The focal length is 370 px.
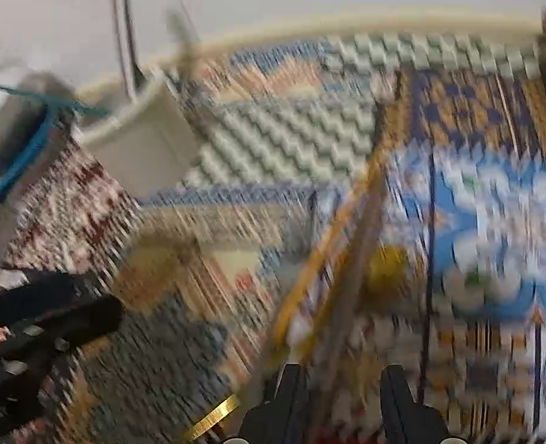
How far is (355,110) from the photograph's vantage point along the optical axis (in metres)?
0.318

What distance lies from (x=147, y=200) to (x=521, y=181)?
317 mm

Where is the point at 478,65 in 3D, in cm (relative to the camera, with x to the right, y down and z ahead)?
(19.8, -17.0, 31.5)

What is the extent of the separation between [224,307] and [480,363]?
166mm

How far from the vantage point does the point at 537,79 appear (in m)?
0.283

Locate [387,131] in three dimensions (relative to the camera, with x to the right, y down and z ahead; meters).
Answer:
(0.092, -0.078, 0.292)

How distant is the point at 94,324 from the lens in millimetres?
146

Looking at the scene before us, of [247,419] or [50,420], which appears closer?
[247,419]

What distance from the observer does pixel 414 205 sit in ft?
0.790

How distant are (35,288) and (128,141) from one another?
147mm

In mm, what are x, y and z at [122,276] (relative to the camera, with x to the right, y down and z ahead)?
(-128, 41, 295)

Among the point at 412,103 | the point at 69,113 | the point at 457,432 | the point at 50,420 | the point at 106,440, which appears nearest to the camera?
the point at 457,432

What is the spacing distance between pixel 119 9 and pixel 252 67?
16.7 cm

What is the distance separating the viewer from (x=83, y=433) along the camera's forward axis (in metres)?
0.224

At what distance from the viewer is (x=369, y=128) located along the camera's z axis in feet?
0.982

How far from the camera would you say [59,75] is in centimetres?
48.5

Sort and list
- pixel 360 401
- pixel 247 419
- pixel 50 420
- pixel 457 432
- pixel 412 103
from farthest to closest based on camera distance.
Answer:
1. pixel 412 103
2. pixel 50 420
3. pixel 360 401
4. pixel 457 432
5. pixel 247 419

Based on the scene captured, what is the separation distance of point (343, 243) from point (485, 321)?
103mm

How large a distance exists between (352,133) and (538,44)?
22.9 centimetres

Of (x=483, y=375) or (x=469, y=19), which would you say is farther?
(x=469, y=19)

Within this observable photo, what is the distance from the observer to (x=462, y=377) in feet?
0.552

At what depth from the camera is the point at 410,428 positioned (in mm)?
73

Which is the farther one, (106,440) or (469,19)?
(469,19)
